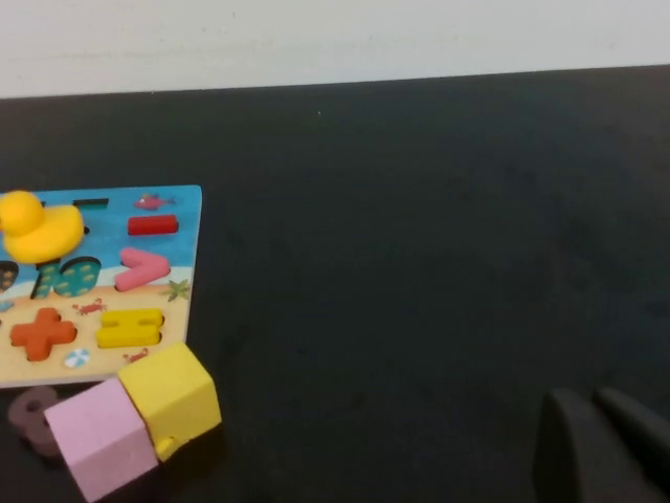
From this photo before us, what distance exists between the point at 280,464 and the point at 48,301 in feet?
0.545

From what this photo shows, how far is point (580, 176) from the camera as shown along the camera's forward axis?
17.41 inches

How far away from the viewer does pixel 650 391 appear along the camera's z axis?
30.5cm

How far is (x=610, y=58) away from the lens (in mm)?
560

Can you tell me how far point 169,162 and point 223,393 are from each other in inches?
8.37

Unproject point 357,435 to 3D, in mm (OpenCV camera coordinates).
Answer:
(14, 81, 289)

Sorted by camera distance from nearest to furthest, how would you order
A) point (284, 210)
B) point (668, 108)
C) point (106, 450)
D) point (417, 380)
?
point (106, 450), point (417, 380), point (284, 210), point (668, 108)

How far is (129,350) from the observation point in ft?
1.067

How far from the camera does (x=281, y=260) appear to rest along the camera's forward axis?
1.242 ft

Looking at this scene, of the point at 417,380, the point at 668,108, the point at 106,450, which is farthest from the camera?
the point at 668,108

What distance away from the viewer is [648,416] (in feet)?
0.329

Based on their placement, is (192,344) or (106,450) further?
(192,344)

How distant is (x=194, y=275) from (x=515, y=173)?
234mm

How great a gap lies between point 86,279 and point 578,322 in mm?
274

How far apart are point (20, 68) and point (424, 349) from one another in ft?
1.411

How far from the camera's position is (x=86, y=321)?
341 mm

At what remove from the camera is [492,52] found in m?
0.550

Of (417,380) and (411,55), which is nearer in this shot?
(417,380)

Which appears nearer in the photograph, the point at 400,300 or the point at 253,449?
the point at 253,449

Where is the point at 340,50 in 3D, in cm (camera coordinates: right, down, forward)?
(1.2, -17.8, 54.3)

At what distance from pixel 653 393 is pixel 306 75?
0.380 metres

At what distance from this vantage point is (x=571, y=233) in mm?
396

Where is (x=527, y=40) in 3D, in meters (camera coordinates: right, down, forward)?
(0.171, -0.187, 0.545)
